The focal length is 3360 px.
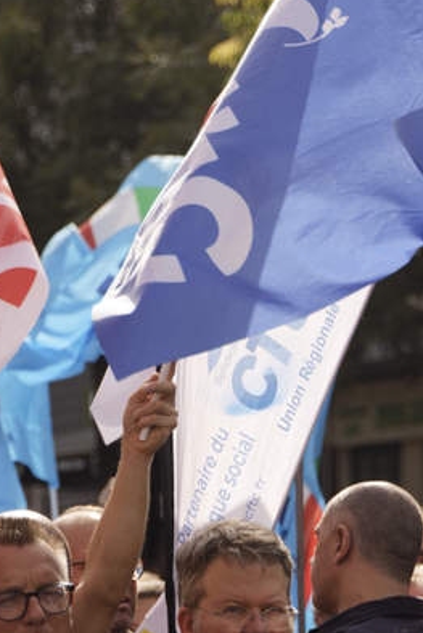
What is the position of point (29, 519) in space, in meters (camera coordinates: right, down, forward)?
(-0.37, 0.41, 6.77)

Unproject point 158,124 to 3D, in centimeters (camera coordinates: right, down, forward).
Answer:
(-55, -199, 3485)

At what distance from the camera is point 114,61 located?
120 feet

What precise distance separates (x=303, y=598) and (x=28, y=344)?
4.89 metres

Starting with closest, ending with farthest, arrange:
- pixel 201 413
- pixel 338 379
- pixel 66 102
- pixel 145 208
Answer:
pixel 201 413, pixel 145 208, pixel 66 102, pixel 338 379

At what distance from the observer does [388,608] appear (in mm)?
8051

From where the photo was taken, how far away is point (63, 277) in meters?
17.2

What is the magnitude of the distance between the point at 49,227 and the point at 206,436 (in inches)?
1025

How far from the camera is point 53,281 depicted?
56.6 feet

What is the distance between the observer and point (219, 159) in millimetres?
8436

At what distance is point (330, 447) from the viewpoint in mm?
52592

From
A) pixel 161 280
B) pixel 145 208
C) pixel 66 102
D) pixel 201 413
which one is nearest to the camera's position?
pixel 161 280

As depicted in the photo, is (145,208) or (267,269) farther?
(145,208)

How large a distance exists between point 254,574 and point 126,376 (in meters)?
0.75

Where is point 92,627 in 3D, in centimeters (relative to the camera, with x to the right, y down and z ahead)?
(-27, 70, 750)

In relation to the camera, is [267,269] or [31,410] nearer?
[267,269]

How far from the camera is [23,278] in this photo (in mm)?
11223

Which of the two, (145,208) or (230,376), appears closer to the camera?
(230,376)

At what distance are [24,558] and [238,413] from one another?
11.1 ft

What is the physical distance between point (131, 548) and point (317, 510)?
7.31m

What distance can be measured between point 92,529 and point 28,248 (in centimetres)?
145

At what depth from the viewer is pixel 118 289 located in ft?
27.1

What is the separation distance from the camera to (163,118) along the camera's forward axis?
3547 cm
